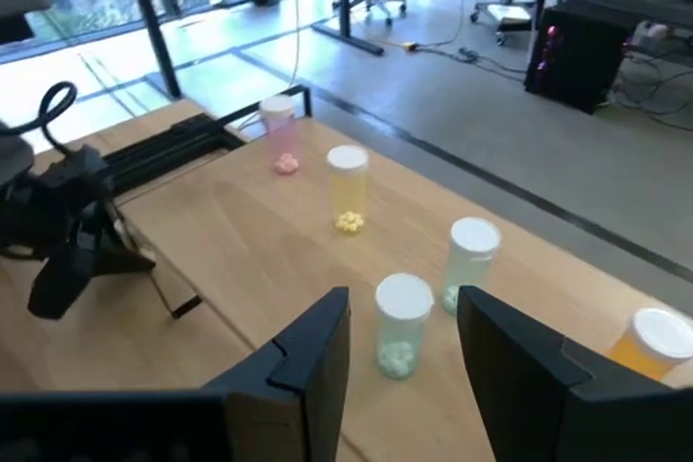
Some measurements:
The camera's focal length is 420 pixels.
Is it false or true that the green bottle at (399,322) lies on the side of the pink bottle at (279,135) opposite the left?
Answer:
True.
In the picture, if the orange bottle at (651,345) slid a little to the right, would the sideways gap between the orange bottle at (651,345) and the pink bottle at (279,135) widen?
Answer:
Yes.
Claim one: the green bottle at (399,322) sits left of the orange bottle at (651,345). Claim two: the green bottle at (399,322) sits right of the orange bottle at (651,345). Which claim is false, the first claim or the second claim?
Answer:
The second claim.
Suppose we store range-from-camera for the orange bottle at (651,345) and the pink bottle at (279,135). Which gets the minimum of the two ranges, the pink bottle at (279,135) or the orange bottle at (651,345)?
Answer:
The orange bottle.
